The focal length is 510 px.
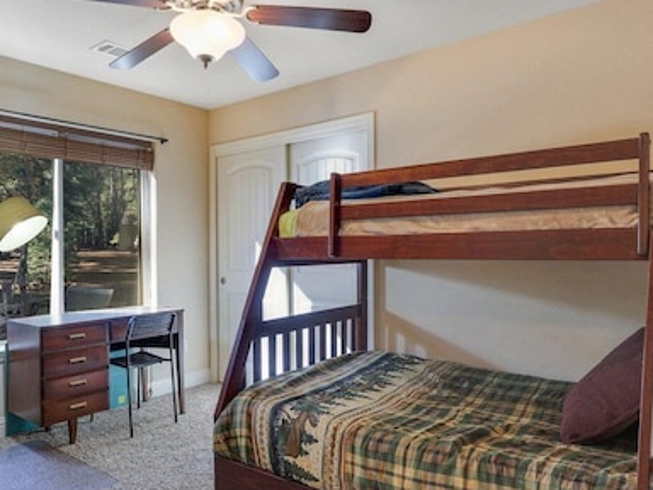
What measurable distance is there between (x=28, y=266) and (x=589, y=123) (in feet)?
11.7

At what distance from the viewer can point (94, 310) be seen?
143 inches

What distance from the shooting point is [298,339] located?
301 cm

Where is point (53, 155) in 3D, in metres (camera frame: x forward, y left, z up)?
(3.35, 1.91, 0.63)

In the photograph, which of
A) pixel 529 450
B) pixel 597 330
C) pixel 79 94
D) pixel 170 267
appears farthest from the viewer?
pixel 170 267

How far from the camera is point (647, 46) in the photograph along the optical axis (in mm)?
2862

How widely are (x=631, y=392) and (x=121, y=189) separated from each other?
348cm

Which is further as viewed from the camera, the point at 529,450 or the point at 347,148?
the point at 347,148

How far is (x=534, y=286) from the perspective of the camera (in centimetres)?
312

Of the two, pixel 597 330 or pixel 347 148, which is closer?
pixel 597 330

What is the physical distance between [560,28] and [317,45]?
4.37 feet

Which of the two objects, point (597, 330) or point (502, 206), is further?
point (597, 330)

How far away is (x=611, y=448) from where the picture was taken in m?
1.97

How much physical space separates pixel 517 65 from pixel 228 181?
7.75ft

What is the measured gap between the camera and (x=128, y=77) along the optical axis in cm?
360

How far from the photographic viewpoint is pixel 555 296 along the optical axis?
3069mm

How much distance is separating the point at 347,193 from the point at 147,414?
90.2 inches

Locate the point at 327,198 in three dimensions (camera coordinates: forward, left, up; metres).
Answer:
(2.58, 0.01, 0.23)

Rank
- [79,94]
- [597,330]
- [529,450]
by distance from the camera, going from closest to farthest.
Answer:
[529,450], [597,330], [79,94]

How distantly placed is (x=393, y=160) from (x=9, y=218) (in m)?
2.46

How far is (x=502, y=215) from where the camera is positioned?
2028 mm

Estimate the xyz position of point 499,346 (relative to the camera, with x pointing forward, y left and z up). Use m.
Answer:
(3.22, -0.99, -0.60)

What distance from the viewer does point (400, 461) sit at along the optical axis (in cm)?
190
